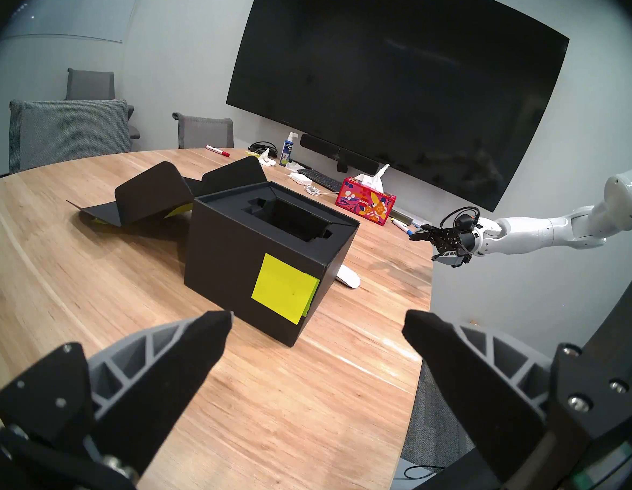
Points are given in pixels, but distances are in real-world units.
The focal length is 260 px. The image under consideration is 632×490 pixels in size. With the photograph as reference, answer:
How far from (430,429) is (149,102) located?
2.914 meters

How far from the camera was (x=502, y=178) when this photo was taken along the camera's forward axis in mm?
1152

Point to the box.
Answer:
[226,256]

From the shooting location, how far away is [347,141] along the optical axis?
139.4cm

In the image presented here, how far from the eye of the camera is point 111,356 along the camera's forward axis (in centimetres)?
6.4

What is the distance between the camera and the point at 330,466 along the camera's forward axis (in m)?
0.256

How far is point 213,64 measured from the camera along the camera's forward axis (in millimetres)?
1613

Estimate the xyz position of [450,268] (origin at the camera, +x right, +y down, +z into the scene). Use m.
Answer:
(0.805, 0.139, 1.513)

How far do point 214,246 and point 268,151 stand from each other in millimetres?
1156

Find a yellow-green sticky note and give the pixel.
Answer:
(284,292)

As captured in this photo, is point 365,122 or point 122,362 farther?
point 365,122

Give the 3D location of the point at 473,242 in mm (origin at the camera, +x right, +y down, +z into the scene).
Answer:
(414, -6, 656)

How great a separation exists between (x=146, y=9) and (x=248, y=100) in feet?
4.661

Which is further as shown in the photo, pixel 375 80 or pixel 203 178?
pixel 375 80

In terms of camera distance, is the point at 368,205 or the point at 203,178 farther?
the point at 368,205

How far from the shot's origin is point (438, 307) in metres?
1.624

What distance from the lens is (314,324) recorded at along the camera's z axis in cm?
45.0

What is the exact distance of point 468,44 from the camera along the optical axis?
1032 mm

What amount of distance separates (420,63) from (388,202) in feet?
2.417
